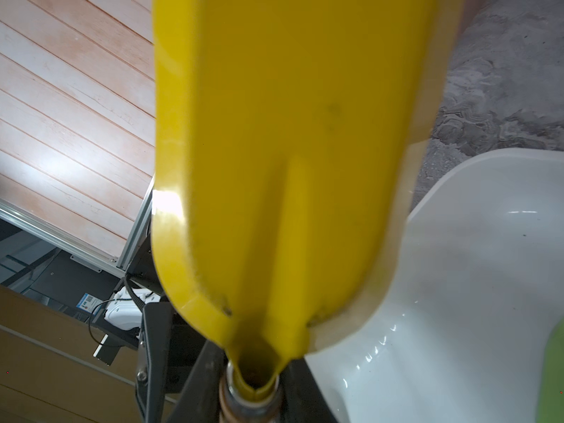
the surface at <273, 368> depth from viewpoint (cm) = 6.8
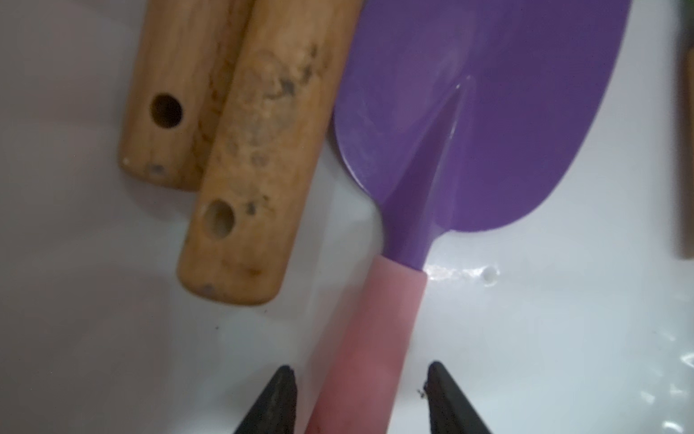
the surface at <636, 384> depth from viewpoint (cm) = 12.2
